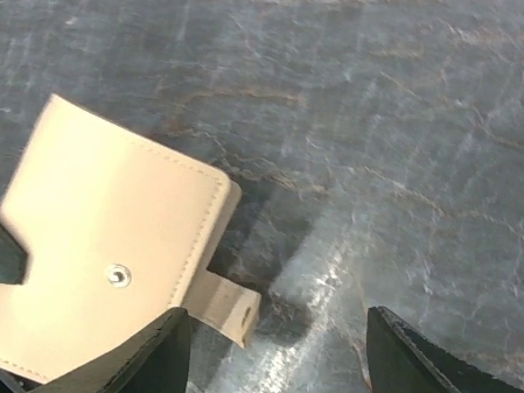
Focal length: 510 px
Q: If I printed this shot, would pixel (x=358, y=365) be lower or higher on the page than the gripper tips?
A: lower
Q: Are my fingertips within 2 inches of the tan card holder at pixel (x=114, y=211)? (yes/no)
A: no
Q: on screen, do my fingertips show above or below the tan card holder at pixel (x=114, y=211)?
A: below
